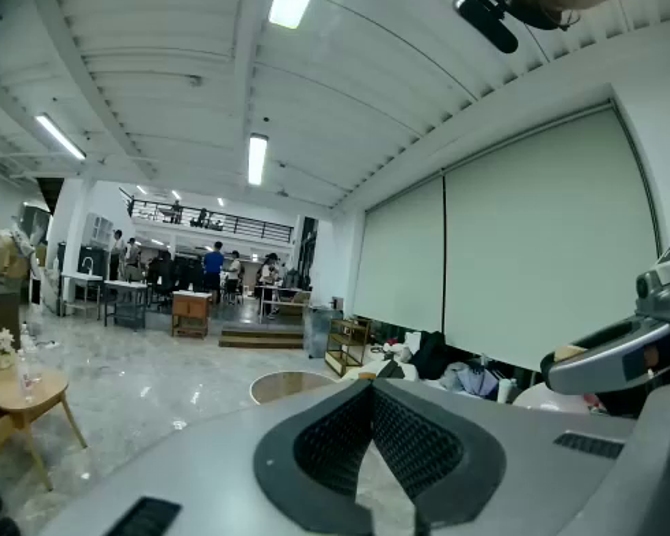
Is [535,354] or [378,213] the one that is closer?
[535,354]

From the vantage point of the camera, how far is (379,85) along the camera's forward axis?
4.677ft

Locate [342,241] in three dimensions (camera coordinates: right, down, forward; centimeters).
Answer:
(13.6, -50.0, 383.9)

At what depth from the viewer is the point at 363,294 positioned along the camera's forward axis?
3.171 m

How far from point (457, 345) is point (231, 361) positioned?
2701 mm

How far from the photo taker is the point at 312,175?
317.8 centimetres

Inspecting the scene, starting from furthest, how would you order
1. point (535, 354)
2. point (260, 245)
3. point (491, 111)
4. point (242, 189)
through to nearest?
point (260, 245) → point (242, 189) → point (491, 111) → point (535, 354)

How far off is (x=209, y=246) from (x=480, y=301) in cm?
657.0

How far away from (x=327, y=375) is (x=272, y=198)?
3.353m

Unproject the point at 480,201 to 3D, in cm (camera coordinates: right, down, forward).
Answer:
(129.6, -62.4, 154.6)

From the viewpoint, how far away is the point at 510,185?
127.9cm

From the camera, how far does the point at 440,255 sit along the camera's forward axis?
1.928 meters

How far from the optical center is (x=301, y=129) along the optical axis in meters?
2.133

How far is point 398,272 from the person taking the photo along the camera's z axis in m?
2.504

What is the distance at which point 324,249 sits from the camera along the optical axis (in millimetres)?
4643

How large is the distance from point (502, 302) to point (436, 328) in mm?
736

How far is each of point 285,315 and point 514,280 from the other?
15.752 ft

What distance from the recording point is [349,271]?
340.0 cm

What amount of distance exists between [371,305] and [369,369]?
1157 mm

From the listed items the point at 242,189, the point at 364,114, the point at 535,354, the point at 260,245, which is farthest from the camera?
the point at 260,245

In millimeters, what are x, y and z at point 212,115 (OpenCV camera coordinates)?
(-1425, -1708, 1916)

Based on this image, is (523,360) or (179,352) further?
(179,352)
